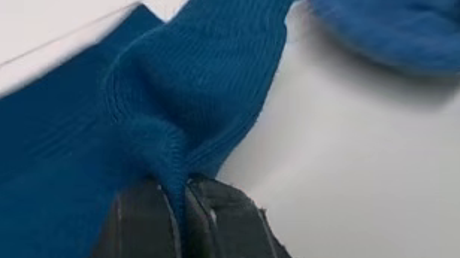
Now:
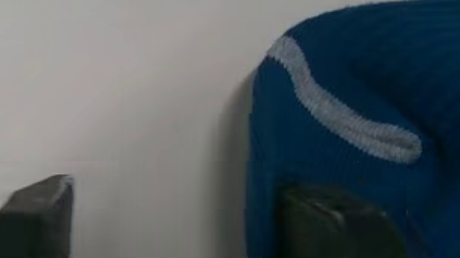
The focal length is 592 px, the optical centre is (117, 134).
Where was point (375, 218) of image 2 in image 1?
on the gripper
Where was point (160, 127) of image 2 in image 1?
out of view
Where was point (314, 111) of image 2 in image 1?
out of view
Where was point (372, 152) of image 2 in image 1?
out of view
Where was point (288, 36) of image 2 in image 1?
out of view
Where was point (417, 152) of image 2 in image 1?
out of view
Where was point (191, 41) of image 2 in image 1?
out of view
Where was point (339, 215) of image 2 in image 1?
on the gripper
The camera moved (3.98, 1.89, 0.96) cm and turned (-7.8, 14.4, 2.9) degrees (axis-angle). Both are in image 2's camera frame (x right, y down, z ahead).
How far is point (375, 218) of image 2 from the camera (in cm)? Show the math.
In image 1: it moves with the camera, so can't triangulate
Depth by eye ~ 7.3 cm
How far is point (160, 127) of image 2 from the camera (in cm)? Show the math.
In image 1: out of view, so can't triangulate
Depth by eye ~ 12.1 cm
